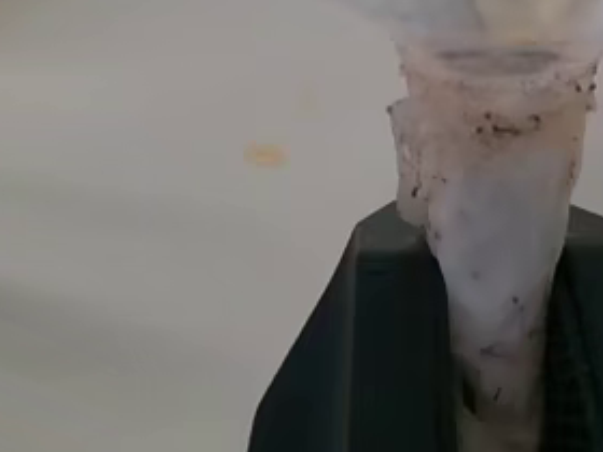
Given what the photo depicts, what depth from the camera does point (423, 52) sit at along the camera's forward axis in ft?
0.212

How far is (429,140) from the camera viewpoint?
6.8 centimetres

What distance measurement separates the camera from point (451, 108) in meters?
0.066

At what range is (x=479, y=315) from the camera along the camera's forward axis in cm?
7.2

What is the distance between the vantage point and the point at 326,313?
69 mm

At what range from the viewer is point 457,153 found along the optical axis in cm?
6.7

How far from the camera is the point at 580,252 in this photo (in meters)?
0.074

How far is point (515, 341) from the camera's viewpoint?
2.87 inches

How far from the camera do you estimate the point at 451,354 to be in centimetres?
6.6
